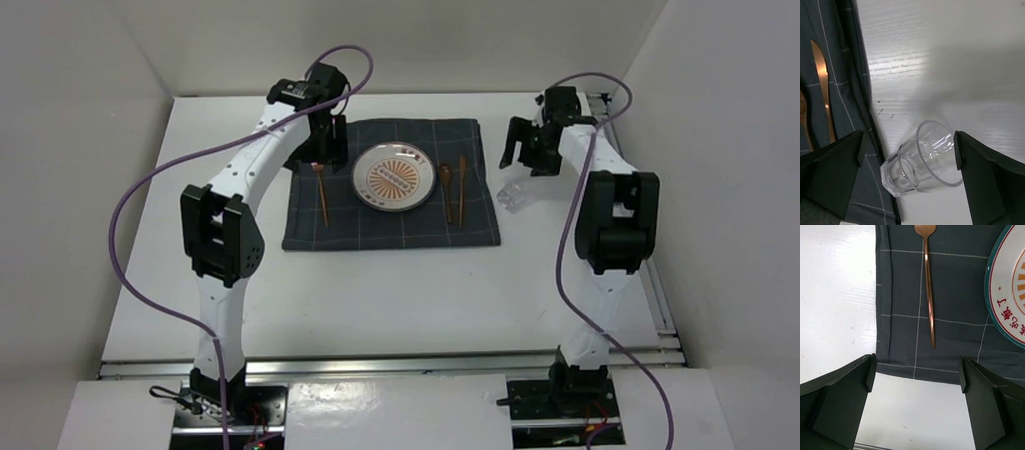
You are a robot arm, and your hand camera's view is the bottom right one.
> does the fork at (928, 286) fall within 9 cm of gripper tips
No
